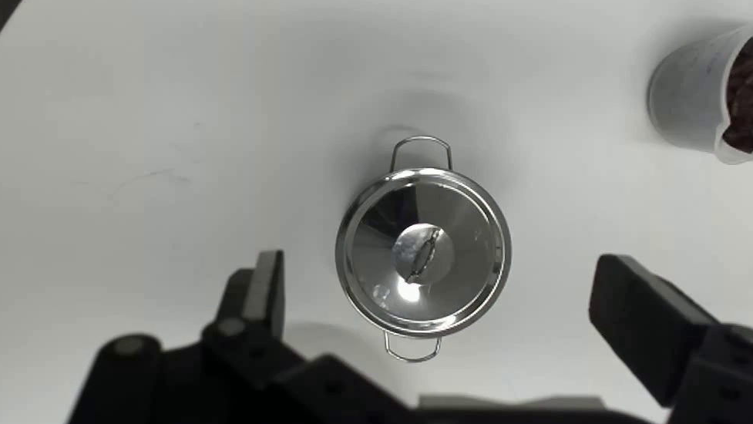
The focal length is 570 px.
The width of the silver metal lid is 9.9 cm.
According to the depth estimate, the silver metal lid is 32.4 cm from the camera.
